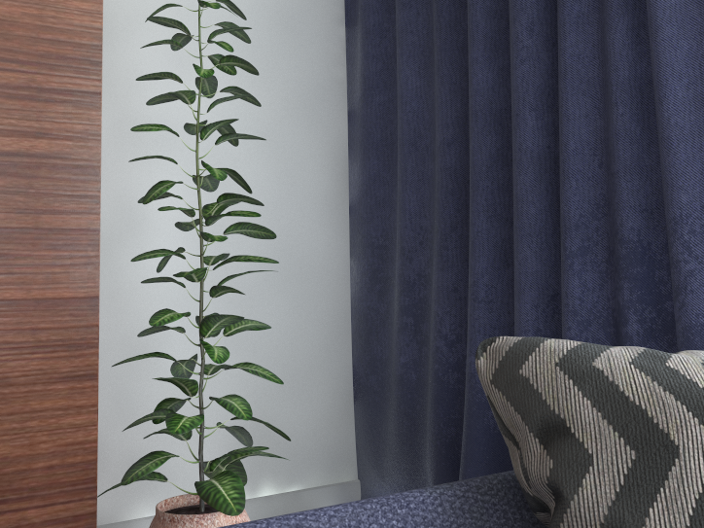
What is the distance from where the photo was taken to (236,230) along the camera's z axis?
7.45 ft

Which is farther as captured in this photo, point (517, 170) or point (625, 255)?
point (517, 170)

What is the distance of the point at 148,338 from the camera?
8.89 feet

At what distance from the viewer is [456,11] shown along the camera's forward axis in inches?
101

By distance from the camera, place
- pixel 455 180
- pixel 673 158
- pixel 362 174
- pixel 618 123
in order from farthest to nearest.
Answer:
pixel 362 174, pixel 455 180, pixel 618 123, pixel 673 158

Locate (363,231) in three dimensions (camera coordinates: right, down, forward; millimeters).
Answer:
(39, -112, 2990)

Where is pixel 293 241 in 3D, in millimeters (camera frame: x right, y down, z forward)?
(-202, -79, 2976)

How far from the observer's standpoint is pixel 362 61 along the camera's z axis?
296 centimetres

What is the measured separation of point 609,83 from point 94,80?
1.20 m

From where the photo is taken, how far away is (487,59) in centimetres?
241

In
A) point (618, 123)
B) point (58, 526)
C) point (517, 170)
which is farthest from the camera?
point (517, 170)

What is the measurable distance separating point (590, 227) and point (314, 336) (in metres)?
1.20

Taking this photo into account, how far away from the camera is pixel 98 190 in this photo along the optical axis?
1.59 m

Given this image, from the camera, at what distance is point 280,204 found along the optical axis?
116 inches

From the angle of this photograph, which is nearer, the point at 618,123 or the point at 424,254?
the point at 618,123

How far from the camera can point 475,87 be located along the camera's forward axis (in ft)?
7.94

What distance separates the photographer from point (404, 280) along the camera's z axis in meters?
2.78

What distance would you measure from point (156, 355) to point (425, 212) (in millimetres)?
962

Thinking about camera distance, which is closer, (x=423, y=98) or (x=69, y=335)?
(x=69, y=335)

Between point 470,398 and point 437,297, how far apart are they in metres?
0.33

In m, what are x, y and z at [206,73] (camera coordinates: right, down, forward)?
(-0.36, -0.48, 2.13)

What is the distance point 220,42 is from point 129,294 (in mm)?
884

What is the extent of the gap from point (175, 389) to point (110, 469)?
29 centimetres
